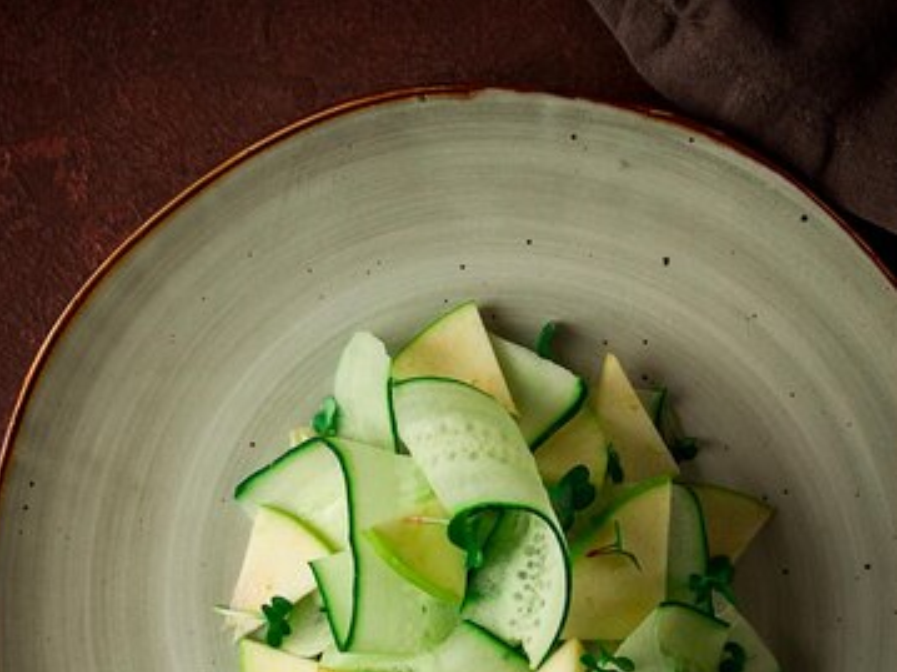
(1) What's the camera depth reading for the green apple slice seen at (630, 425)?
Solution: approximately 0.558 meters
